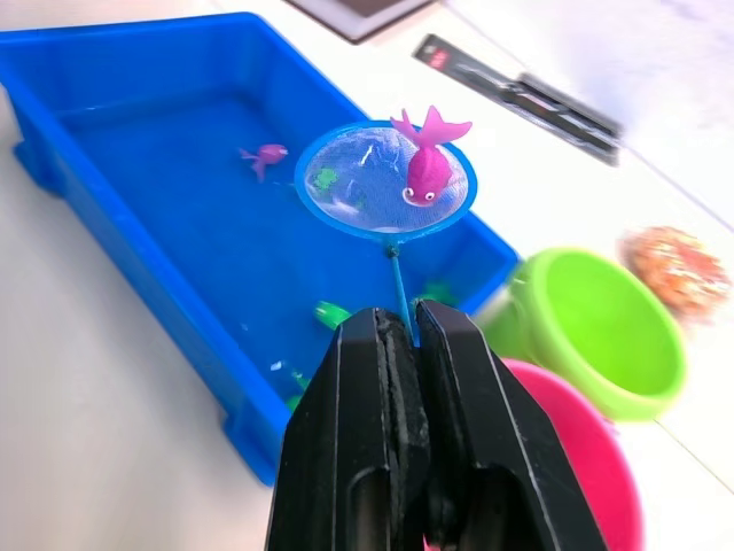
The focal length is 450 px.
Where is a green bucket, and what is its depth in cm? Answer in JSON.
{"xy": [579, 318], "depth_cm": 31.6}
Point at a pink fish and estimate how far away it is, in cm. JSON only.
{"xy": [271, 154], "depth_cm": 34.0}
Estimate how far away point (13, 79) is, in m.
0.234
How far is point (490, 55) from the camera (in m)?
0.650
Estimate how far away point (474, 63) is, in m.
0.616
